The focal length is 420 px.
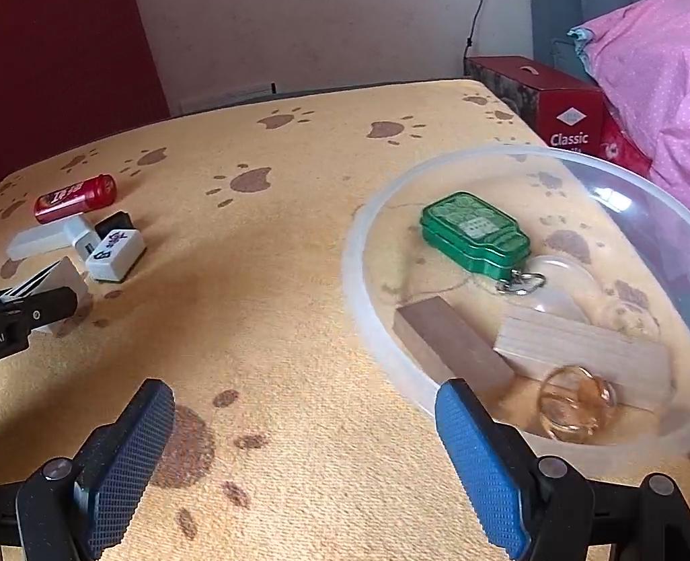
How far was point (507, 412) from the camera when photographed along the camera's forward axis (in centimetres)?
16.4

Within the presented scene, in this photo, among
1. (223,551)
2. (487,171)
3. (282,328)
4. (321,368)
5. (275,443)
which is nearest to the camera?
(223,551)

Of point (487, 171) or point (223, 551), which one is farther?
point (487, 171)

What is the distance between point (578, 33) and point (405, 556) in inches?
62.82

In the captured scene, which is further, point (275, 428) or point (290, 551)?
point (275, 428)

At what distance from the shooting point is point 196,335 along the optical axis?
218mm

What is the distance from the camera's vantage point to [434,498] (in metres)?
0.142

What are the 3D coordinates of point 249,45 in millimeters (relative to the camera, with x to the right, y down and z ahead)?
(-354, -912, 1393)

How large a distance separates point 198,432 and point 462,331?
0.128 m

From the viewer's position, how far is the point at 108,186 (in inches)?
13.52

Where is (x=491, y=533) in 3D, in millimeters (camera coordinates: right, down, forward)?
(32, 52, 72)

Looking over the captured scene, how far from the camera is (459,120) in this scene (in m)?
0.393

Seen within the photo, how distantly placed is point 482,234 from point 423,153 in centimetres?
14.8

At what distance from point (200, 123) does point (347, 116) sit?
0.195 metres

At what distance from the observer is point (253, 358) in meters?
0.202

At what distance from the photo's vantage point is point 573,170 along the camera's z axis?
10.46 inches

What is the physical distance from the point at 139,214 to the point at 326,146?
0.591 ft

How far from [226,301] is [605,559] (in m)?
0.232

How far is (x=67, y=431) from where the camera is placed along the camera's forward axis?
0.173 m

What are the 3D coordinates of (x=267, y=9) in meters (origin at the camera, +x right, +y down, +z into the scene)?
(-0.271, -1.020, 1.304)

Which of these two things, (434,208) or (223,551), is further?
(434,208)

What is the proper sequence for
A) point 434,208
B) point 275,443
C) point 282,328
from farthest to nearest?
point 434,208 > point 282,328 > point 275,443

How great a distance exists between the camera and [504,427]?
91mm
